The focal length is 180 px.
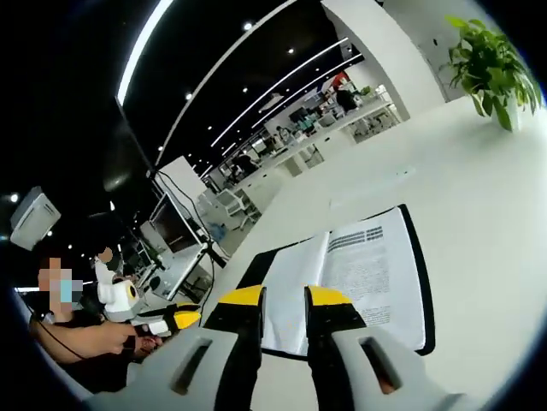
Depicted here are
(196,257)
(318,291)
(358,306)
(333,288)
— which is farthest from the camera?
(196,257)

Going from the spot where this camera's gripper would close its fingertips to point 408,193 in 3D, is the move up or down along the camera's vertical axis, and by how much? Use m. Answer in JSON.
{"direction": "up", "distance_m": 0.102}

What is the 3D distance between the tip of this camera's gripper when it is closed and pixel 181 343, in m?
0.089

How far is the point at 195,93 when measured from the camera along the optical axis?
2.415 metres

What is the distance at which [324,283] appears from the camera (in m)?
0.316

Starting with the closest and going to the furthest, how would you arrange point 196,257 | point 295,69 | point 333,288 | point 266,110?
point 333,288, point 196,257, point 295,69, point 266,110

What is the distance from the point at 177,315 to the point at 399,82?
2995 millimetres

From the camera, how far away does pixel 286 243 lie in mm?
561

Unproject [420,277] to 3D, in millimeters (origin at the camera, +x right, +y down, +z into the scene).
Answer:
(209, 102, 196)

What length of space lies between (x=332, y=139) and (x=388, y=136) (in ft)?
5.149

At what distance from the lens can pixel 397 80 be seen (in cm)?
161.5

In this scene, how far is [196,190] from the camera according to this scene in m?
4.348

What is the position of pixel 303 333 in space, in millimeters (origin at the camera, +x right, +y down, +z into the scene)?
(38, 204, 246)

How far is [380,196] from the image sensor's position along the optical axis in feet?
1.429

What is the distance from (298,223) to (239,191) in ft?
9.762

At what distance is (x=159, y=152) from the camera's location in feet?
11.175

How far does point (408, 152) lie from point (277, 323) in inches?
25.95

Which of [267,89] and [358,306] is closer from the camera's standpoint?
[358,306]

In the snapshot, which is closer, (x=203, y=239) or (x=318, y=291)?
(x=318, y=291)

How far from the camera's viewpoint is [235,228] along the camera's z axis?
143.26 inches

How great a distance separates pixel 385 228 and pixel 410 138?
1.751 ft

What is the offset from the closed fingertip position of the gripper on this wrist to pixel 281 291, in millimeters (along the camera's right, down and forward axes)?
(-2, 124, 254)

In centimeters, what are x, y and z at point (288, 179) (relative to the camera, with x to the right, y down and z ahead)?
(13.3, -50.8, 303.5)

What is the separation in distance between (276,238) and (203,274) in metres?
1.713

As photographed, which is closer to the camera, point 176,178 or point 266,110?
point 176,178

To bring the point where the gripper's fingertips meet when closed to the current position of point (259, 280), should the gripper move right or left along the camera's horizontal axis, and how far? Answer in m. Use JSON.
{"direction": "left", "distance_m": 0.064}

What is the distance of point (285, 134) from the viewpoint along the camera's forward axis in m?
5.586
